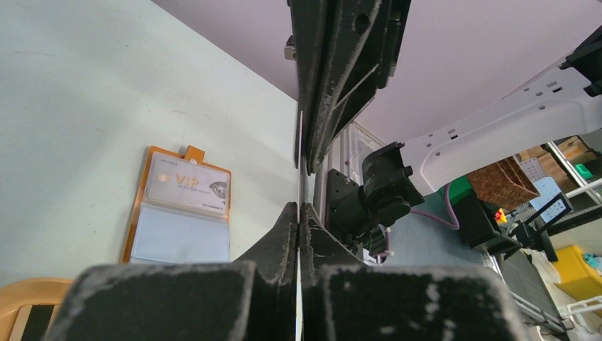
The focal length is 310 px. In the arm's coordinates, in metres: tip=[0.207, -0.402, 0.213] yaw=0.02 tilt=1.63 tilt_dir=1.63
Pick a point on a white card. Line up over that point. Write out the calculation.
White card: at (184, 184)
Spot straight below the gripper: (168, 320)
Gap right in the image ≈ -0.026 m (measured in the arm's xy plane; from this camera angle, the point appears right of the landing spot)
Gap up in the image ≈ 0.137 m
Image right, in the arm's axes = (cos(yaw), sin(yaw)) = (cos(0.02), sin(0.02)) = (1.000, 0.020)
Image up, in the arm's axes = (-sin(yaw), cos(yaw)) = (-0.020, 1.000)
Move = gap right * image right + gap up * image up = -0.026 * (1.000, 0.020) + 0.137 * (-0.020, 1.000) = (-0.029, 0.136) m
New position = tip + move = (0.207, -0.402) + (-0.029, 0.136) = (0.178, -0.266) m
Length of the move = sqrt((-0.029)^2 + 0.136^2) = 0.139 m
Lined up already (within 0.02 m)? 0.139 >= 0.02, so no
